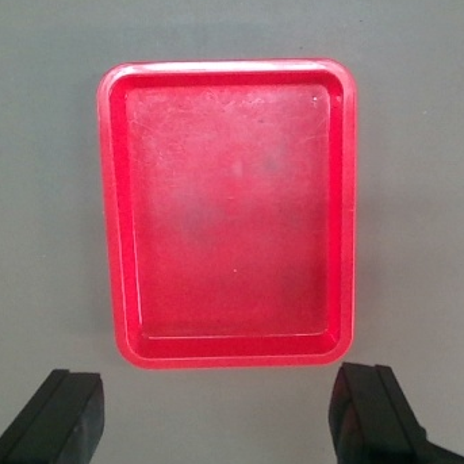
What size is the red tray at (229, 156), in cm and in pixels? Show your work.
Actual span ≈ 32.8 cm
Edges: (225, 62), (233, 365)
Span in pixels = √((233 - 225)² + (365 - 62)²) = 303 px
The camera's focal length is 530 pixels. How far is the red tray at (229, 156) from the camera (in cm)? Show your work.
Depth = focal length · actual span / span in pixels = 530 · 32.8 / 303 = 57.4 cm
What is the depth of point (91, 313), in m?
0.60
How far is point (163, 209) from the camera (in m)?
0.58
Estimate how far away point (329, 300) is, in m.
0.59
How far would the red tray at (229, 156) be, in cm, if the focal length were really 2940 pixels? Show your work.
Depth = focal length · actual span / span in pixels = 2940 · 32.8 / 303 = 318.3 cm
